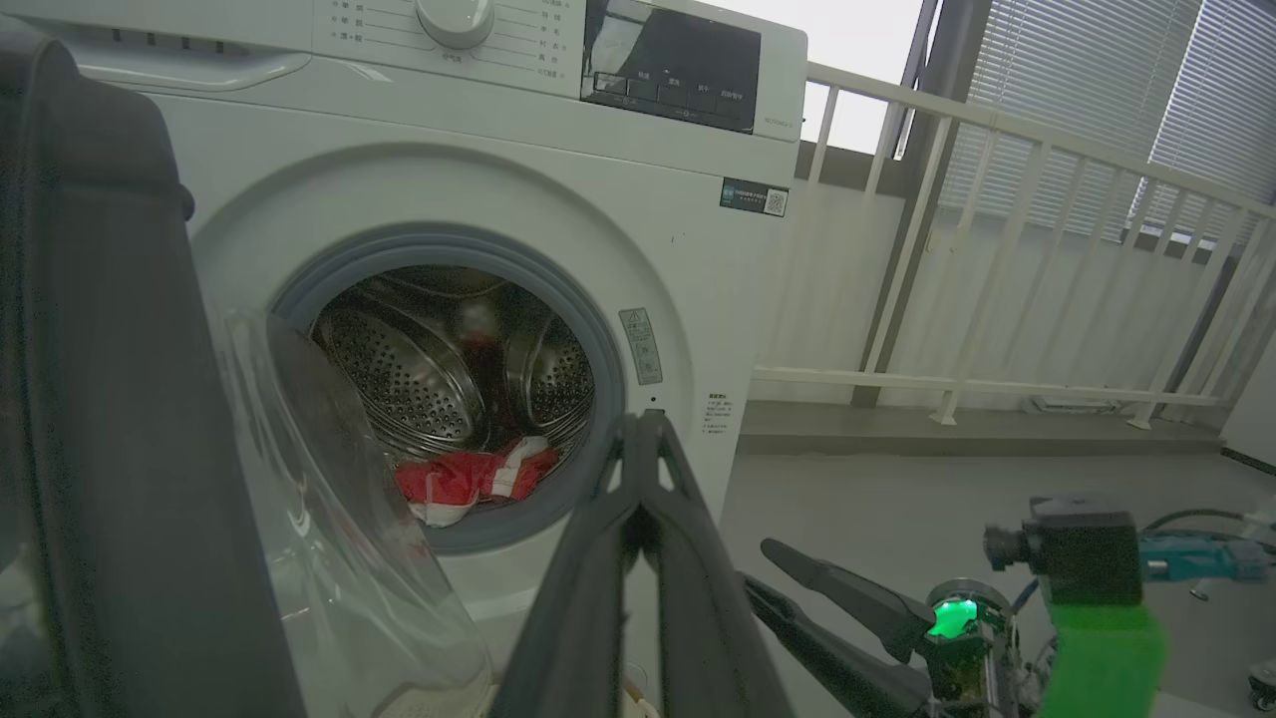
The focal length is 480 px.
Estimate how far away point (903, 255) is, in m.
1.496
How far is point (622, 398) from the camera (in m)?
0.494
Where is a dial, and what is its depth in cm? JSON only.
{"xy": [463, 26], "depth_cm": 34.5}
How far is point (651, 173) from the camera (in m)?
0.414
